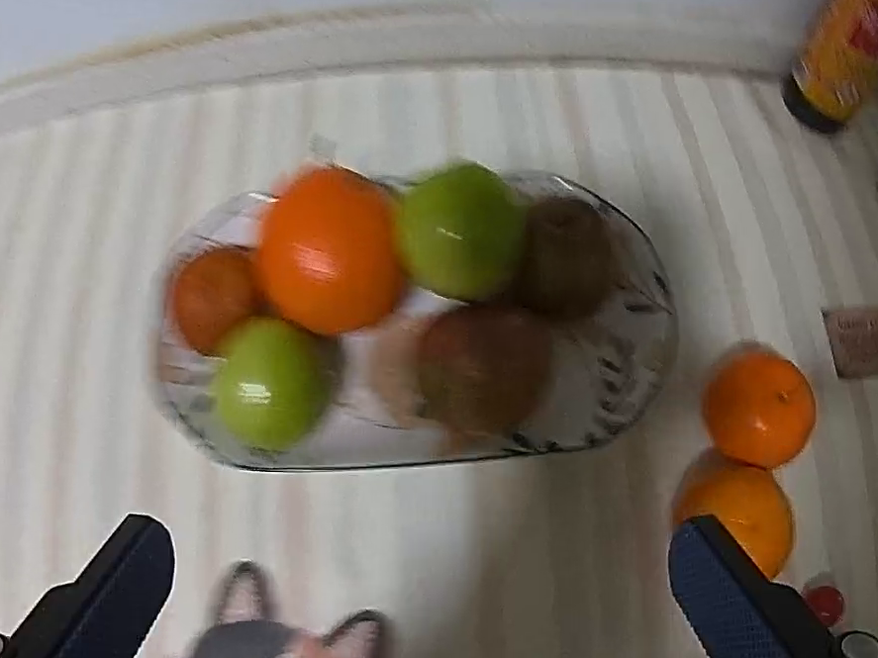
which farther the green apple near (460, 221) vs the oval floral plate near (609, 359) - The oval floral plate
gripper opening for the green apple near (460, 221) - 2.2 inches
